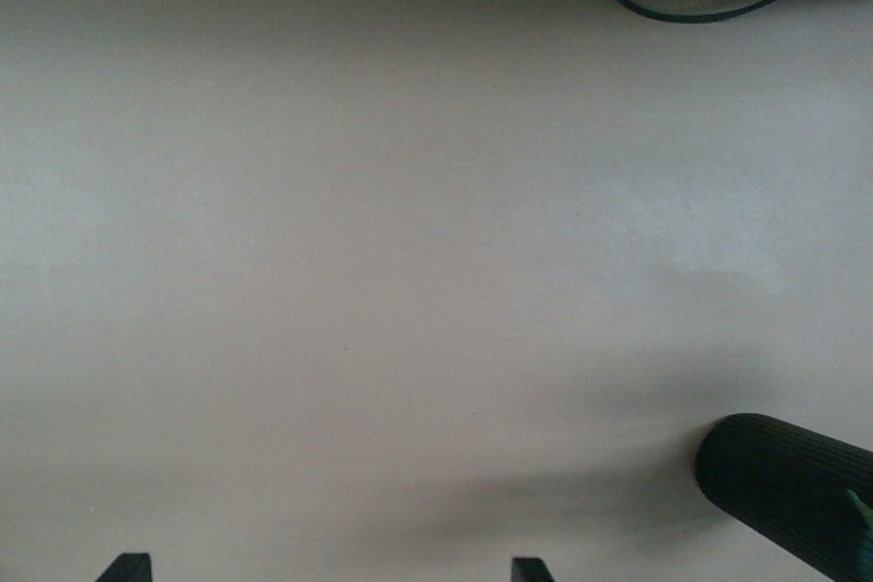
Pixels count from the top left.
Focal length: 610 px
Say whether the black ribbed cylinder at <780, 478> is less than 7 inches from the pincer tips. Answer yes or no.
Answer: No
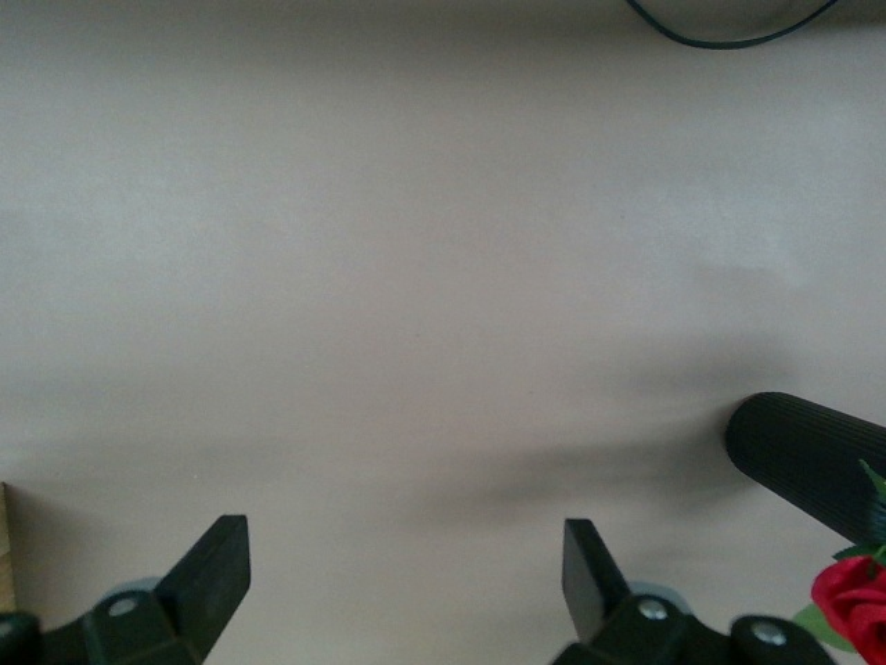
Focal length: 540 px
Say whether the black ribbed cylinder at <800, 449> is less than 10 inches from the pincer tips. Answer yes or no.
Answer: No
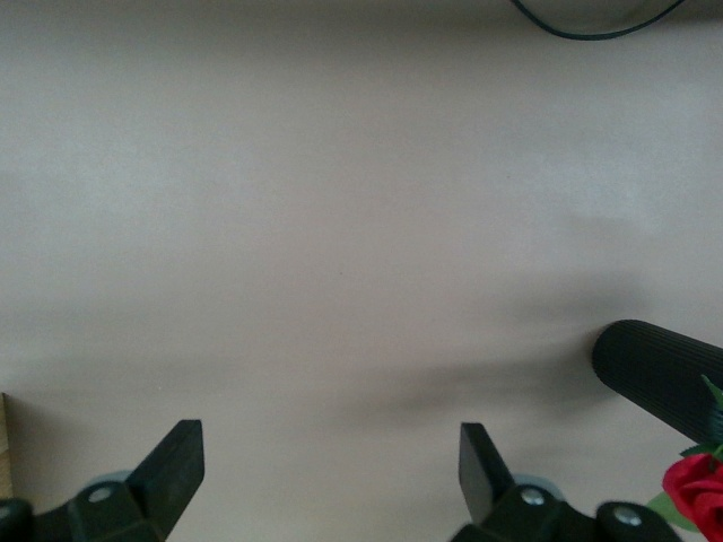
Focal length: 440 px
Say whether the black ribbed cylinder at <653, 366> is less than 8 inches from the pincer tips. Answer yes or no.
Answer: No
